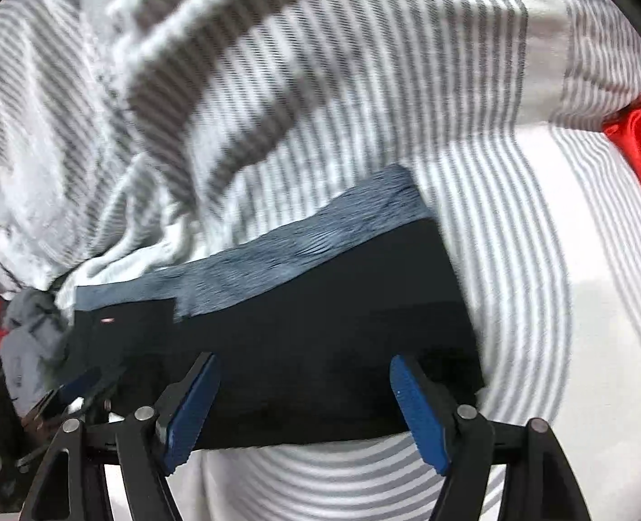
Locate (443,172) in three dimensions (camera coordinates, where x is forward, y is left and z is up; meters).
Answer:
(0.223, -0.108, 0.078)

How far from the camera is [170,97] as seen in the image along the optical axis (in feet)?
0.599

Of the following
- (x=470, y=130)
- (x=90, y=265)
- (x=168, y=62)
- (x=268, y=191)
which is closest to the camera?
(x=168, y=62)

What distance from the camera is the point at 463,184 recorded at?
215mm

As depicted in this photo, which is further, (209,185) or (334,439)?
(209,185)

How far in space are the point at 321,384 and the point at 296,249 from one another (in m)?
0.115

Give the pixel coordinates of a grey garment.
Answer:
[31,338]

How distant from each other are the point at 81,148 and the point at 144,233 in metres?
0.149

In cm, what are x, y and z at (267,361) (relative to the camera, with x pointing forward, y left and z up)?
(20.6, 4.1, -7.8)

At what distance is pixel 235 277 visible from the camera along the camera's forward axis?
258 millimetres

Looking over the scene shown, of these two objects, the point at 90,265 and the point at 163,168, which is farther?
the point at 90,265

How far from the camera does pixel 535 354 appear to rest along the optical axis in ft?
0.504

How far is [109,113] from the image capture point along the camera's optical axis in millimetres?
189

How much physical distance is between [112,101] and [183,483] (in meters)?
0.410

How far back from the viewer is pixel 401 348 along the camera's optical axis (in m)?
0.174

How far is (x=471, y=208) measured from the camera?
0.207 metres

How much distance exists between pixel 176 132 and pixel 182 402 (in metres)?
0.231

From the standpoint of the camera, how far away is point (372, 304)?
19.6 centimetres
